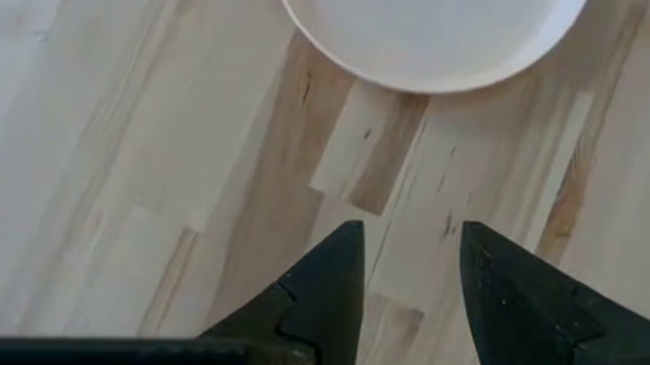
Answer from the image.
In this image, the depth of the surface at <29, 149> is roughly 297 mm.
Measured from the camera, the surface at <250, 112> is 287 mm away.
From where the picture was taken, the surface at <187, 253> is about 286 mm away.
The scene depth at the surface at <414, 349> is 273 mm.
